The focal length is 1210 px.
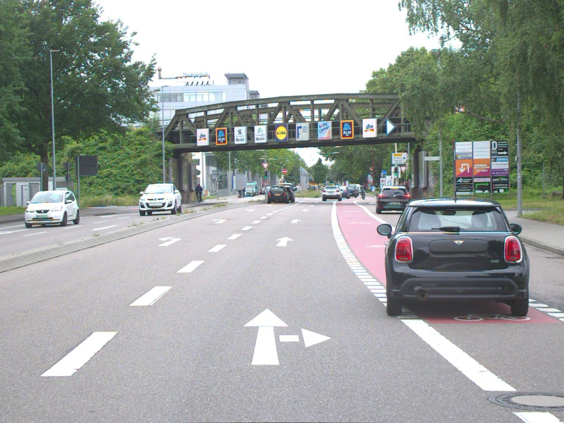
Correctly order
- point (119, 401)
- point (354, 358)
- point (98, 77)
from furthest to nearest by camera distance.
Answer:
1. point (98, 77)
2. point (354, 358)
3. point (119, 401)

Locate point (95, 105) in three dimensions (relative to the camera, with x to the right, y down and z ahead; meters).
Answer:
(-12.30, -6.97, 79.58)

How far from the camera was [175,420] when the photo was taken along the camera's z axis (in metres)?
7.95

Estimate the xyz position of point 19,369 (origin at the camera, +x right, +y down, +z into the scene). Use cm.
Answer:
(-219, 131, 1006)

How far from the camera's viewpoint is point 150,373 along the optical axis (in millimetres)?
9958

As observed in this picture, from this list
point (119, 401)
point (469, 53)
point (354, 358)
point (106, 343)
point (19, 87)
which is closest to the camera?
point (119, 401)

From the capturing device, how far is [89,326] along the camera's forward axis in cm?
1322

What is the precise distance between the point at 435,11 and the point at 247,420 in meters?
59.8

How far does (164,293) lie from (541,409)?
31.0 feet

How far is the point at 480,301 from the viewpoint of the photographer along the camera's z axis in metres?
13.4

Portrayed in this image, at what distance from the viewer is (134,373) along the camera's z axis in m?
9.81

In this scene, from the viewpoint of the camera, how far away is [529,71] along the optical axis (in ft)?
137

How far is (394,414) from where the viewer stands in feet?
26.9

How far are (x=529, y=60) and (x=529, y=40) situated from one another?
78 cm

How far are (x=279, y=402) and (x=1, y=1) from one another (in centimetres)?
6462

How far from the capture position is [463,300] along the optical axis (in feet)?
44.1

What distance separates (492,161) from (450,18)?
14.2 metres

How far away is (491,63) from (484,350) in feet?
169

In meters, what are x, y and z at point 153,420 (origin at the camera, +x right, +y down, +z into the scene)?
(-0.84, 1.36, 7.94)

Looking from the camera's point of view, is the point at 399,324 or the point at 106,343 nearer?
the point at 106,343

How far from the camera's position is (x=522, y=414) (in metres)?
8.23

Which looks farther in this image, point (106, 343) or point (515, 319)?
point (515, 319)
